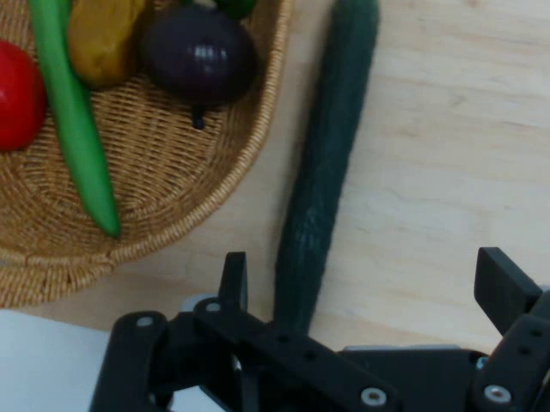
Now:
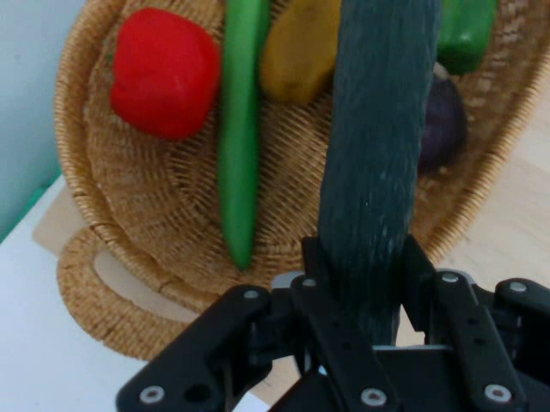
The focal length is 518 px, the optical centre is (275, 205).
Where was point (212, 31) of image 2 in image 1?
[30, 53]
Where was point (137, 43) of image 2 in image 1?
out of view
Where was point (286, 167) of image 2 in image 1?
[130, 140]
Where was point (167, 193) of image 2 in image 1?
[30, 200]
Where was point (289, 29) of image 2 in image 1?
[81, 18]
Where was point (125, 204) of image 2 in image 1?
out of view
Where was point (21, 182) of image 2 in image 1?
out of view
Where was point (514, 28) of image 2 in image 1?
out of view
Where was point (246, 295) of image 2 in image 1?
on the gripper
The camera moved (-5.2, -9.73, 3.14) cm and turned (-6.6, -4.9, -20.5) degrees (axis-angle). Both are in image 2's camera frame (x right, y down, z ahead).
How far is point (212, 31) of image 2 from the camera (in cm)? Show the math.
Match in image 1: (30, 53)
Lens distortion: small
Corrected for the turn = (30, 53) rotated by (6.6, 4.9, 20.5) degrees = (150, -78)
Parallax in y = -78 - 31 = -109 px
Pixels from centre = -78 - 205 = -283 px
Depth = (focal length · move down - pixels from centre · move ahead) / parallax = (518 · (-9.73) - (-283) · 3.14) / (-109) = (-5040.14 - (-888.62)) / (-109) = -4151.52 / (-109) = 38.1 cm
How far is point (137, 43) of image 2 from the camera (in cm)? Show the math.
Match in image 1: out of view, so can't triangulate
Depth by eye ≈ 31.0 cm
